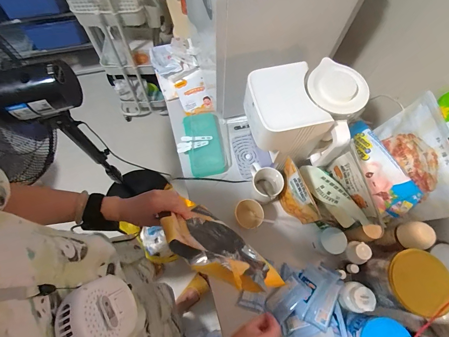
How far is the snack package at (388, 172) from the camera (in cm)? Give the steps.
Endpoints: (349, 126), (414, 206)
True size: about 25.3 cm
Size in pixels = sqrt((414 - 349)^2 + (206 - 126)^2) = 103 px
Focal length: about 250 px
Depth = focal length * true size / size in pixels = 250 * 25.3 / 103 = 61.4 cm
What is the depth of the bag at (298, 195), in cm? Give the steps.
Endpoints: (286, 158), (319, 221)
True size: about 18.2 cm
Size in pixels = sqrt((319 - 286)^2 + (221 - 158)^2) = 71 px
Depth = focal length * true size / size in pixels = 250 * 18.2 / 71 = 64.1 cm
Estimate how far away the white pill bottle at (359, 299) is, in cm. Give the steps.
Endpoints: (338, 299), (376, 299)
True size: about 8.6 cm
Size in pixels = 376 - 338 = 38 px
Depth = focal length * true size / size in pixels = 250 * 8.6 / 38 = 56.6 cm
